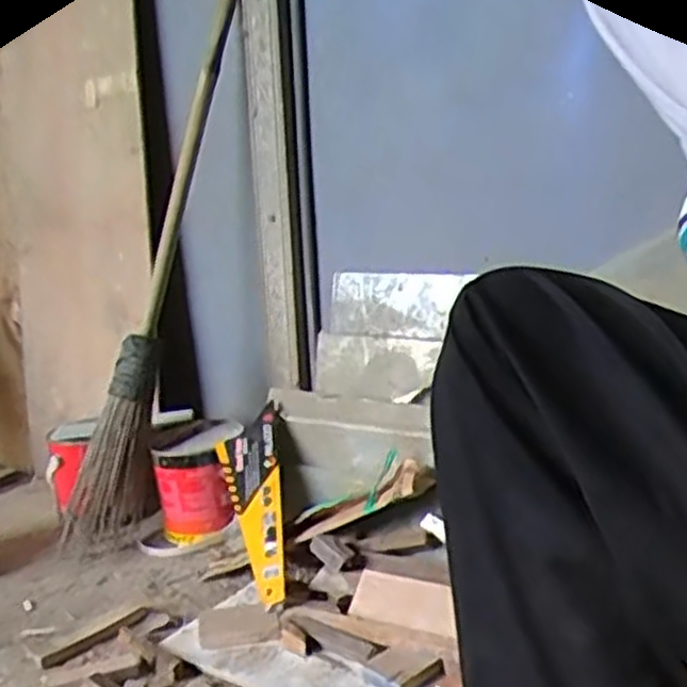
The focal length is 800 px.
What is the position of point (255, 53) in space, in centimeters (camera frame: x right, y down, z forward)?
(-14.5, -47.6, 131.2)

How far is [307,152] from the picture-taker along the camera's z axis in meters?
1.282

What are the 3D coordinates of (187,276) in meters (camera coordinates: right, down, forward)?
(-0.271, -0.117, 1.399)

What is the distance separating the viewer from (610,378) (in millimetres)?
489

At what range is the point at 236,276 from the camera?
1467 millimetres

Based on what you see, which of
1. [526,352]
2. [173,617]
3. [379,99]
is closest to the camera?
[526,352]

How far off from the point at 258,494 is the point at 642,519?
766 mm

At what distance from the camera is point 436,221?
4.075 feet

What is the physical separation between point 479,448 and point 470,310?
0.092 m

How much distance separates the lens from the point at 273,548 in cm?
107.1

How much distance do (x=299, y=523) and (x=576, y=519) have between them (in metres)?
0.682

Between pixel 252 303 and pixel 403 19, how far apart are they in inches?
22.54

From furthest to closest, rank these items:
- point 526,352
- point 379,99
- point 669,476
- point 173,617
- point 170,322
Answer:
1. point 170,322
2. point 379,99
3. point 173,617
4. point 526,352
5. point 669,476

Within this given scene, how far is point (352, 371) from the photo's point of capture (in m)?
1.242

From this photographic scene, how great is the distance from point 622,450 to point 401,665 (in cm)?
51.9

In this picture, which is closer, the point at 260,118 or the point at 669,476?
the point at 669,476

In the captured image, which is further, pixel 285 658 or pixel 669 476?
pixel 285 658

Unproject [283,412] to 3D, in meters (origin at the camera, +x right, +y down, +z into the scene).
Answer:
(-0.093, 0.108, 1.259)

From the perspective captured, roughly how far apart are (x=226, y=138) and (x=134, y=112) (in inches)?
9.97

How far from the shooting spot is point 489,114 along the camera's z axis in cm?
123.5

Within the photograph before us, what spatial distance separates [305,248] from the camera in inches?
51.64

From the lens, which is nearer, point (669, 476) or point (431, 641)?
point (669, 476)

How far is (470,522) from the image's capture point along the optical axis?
1.773 feet
